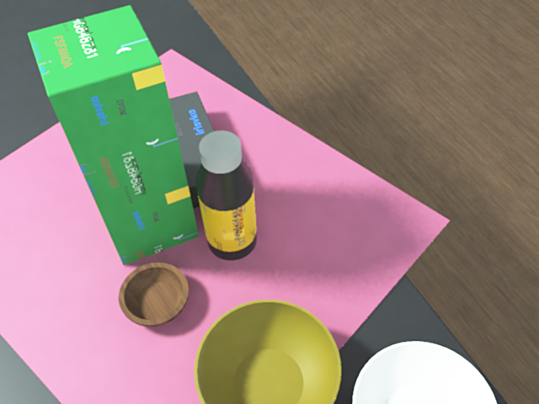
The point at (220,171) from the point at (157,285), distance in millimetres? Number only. 129
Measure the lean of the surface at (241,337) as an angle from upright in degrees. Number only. 48
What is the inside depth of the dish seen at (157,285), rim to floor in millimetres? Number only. 14
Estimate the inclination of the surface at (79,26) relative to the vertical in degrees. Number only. 90
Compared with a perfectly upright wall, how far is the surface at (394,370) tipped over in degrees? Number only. 46
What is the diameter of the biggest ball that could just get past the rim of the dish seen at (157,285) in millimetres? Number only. 47
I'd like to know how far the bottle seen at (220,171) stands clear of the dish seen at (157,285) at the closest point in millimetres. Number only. 35
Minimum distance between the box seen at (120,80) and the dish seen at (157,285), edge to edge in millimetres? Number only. 17
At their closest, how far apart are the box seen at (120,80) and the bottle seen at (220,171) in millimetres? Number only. 8
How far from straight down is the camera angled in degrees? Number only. 37
